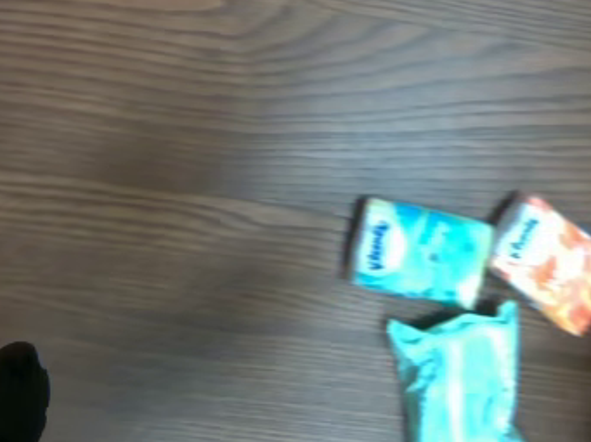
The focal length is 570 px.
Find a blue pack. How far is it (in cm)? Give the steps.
Location: (456, 357)
Endpoints: (408, 412), (515, 397)
Size in the image = sqrt((515 - 408)^2 + (412 - 397)^2) = 108 px
Physical size: about 6.4 cm
Distance from the camera = focal length * physical size / size in the image = 570 * 6.4 / 108 = 33.8 cm
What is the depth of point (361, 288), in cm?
34.8
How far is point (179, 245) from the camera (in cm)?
33.8
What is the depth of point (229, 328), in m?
0.341
